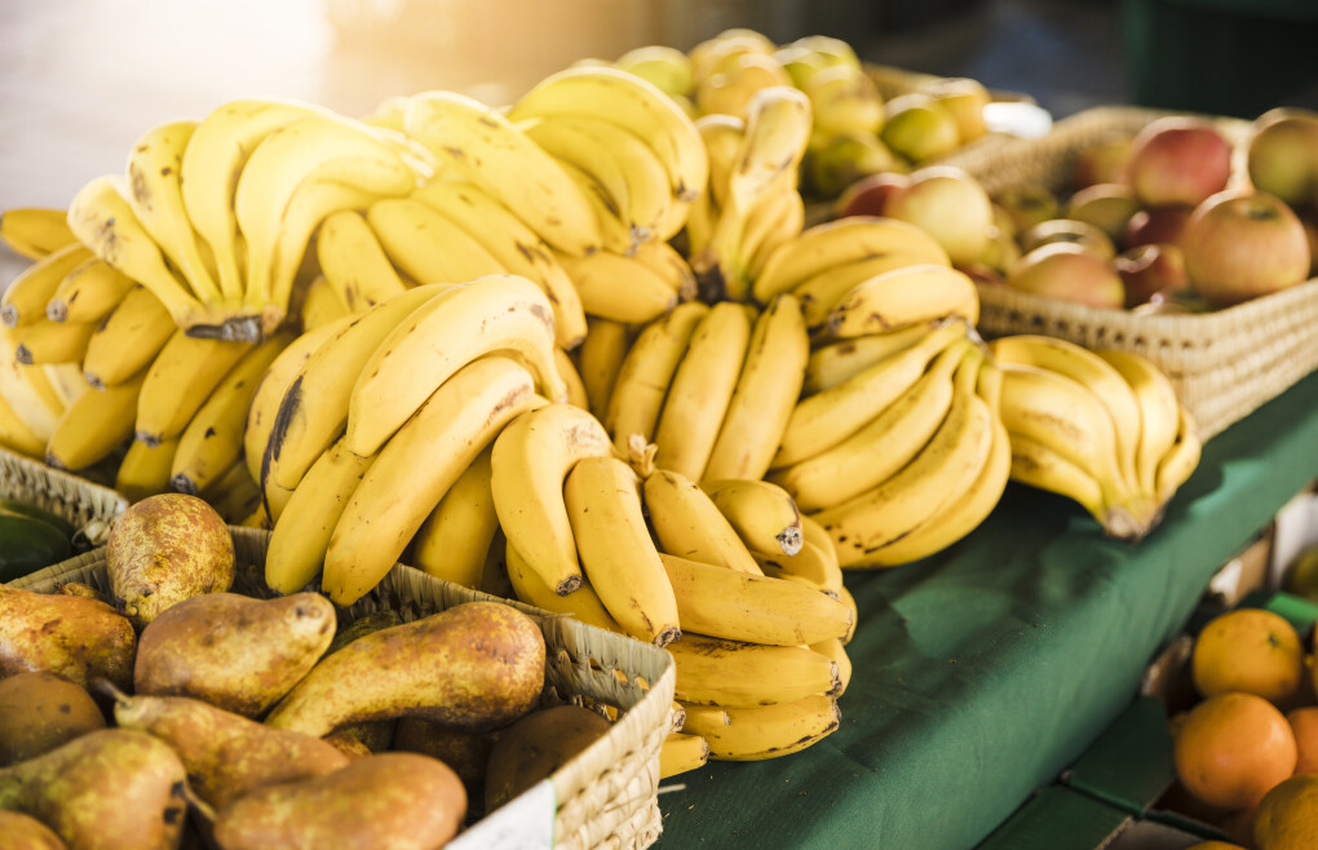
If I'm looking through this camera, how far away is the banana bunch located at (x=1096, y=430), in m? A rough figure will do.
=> 1.14 m
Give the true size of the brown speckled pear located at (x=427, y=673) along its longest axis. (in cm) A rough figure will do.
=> 13 cm
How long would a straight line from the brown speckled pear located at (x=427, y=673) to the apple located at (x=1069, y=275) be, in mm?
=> 796 mm
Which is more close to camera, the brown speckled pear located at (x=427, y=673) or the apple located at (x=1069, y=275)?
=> the brown speckled pear
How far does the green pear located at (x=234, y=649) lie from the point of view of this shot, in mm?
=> 707 mm
